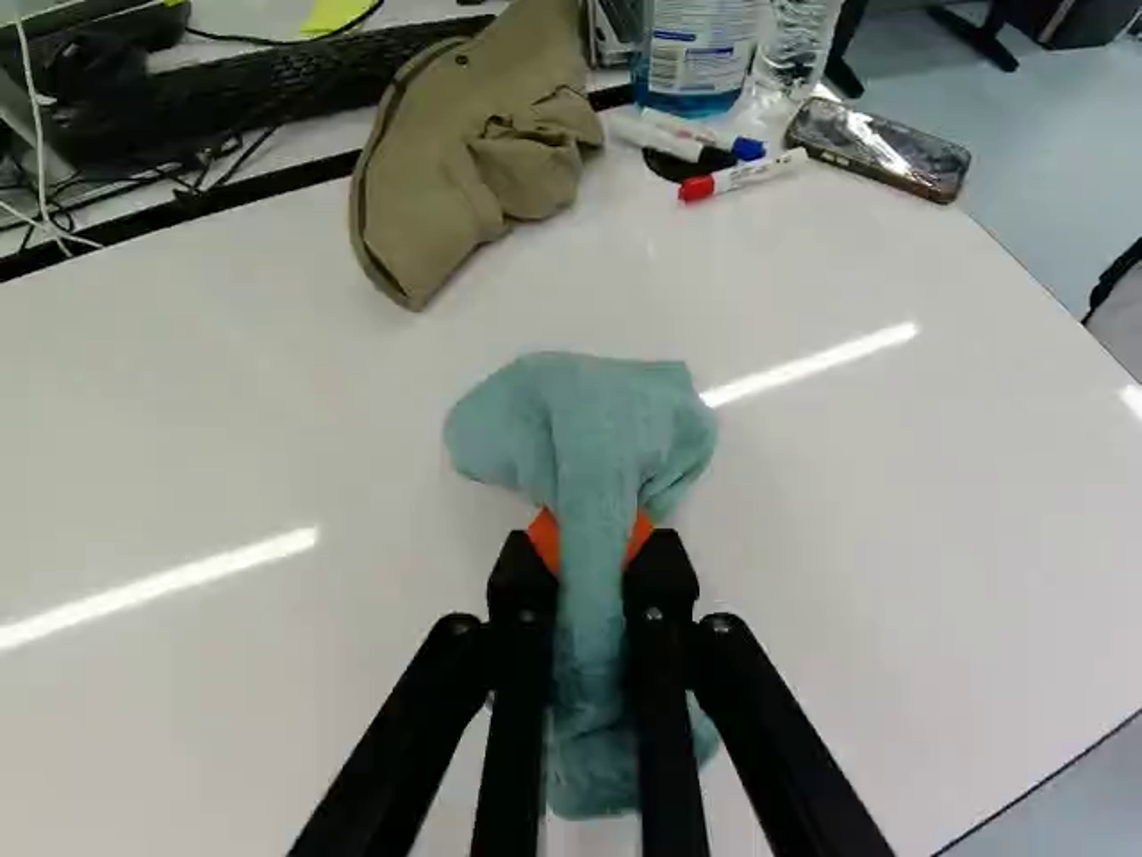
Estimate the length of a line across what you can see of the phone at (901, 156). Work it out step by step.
True size: about 16.0 cm
Edge pixels: (794, 117), (962, 178)
Apparent size = sqrt((962 - 794)^2 + (178 - 117)^2) = 179 px
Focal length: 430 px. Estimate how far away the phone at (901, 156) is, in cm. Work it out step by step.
Distance from the camera = focal length * true size / apparent size = 430 * 16.0 / 179 = 38.4 cm
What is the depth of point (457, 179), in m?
0.334
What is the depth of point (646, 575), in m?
0.121
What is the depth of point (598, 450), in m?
0.131
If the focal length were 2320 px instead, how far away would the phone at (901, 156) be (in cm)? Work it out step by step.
Distance from the camera = focal length * true size / apparent size = 2320 * 16.0 / 179 = 207.4 cm
